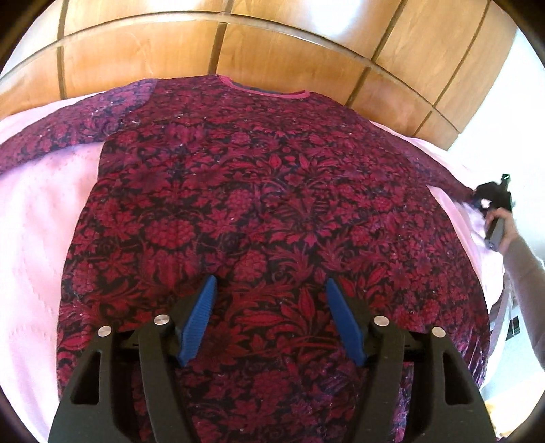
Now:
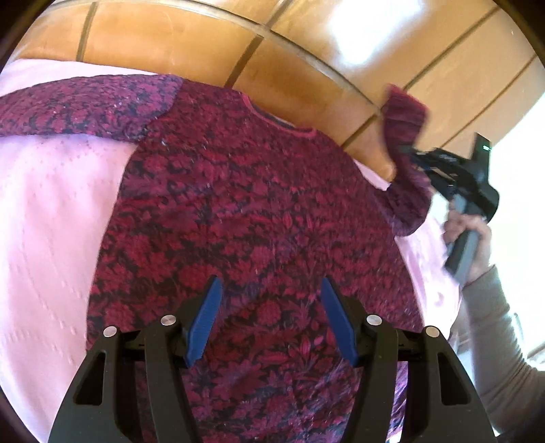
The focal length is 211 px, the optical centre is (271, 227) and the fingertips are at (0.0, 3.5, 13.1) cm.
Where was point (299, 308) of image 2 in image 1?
[293, 255]
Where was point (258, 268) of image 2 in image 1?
[235, 214]
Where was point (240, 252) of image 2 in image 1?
[214, 201]
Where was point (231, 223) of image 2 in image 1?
[207, 174]
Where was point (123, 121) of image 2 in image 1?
[100, 123]
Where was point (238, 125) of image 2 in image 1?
[216, 99]
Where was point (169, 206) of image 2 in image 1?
[139, 170]
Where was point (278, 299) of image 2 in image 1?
[263, 247]
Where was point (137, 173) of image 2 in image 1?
[110, 151]
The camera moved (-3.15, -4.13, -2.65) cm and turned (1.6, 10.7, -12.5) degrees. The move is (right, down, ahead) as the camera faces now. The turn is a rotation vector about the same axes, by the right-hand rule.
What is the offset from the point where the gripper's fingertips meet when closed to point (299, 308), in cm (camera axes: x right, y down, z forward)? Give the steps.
In image 1: (293, 255)
Lens distortion: too large to triangulate
Estimated depth ≈ 14.4 cm
Right of the camera ≈ 2.0 cm
Down from the camera ≈ 5.9 cm
From the fingertips = (right, down, depth) - fingertips = (2.0, 5.9, 14.4) - (0.0, 3.5, 13.1) = (2.0, 2.4, 1.3) cm
Would the fingertips close on that exact spot? no
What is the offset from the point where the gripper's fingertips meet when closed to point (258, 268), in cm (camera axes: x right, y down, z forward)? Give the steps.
In image 1: (235, 214)
Lens distortion: small
Without the rotation = (235, 214) rotated by (-1.6, -10.7, 12.5) degrees = (196, 207)
Disparity in x = 196 - 258 = -62 px
Pixels from centre = 196 - 271 = -75 px
Depth = (focal length × move right - pixels from centre × move ahead) / disparity = (211 × (-3.15) - (-75) × (-2.65)) / (-62) = (-664.65 - 198.75) / (-62) = -863.4 / (-62) = 13.9 cm
Right of the camera = (x - centre x) × depth / focal length = (258 - 271) × 13.9 / 211 = -0.9 cm
Down from the camera = (y - centre y) × depth / focal length = (268 - 227) × 13.9 / 211 = 2.7 cm
From the fingertips = (right, down, depth) - fingertips = (-0.9, 2.7, 13.9) - (0.0, 3.5, 13.1) = (-0.9, -0.8, 0.8) cm
Would the fingertips close on that exact spot? maybe
